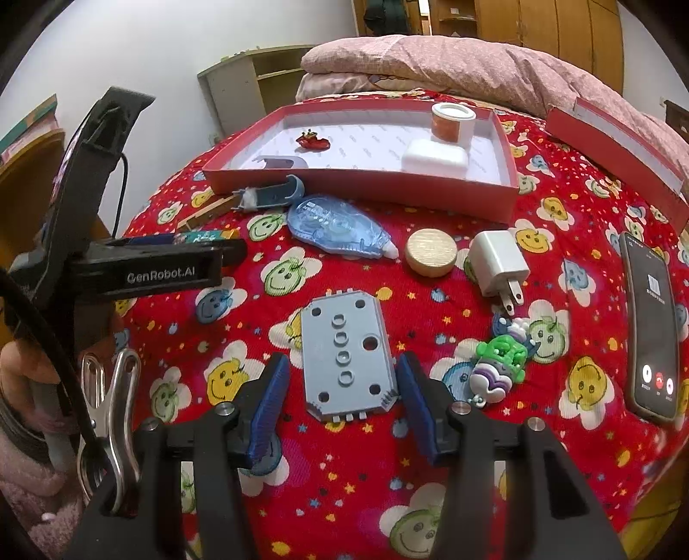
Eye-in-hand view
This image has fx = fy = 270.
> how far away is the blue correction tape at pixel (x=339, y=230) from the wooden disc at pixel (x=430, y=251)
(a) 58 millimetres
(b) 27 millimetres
(a)
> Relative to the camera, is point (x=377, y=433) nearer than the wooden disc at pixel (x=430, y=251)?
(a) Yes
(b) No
(a)
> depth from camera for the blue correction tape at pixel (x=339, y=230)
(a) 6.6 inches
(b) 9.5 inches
(a)
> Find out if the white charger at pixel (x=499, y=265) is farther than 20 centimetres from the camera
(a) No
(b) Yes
(a)
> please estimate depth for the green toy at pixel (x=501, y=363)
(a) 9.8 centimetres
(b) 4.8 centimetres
(a)
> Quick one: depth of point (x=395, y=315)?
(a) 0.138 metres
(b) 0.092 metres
(a)
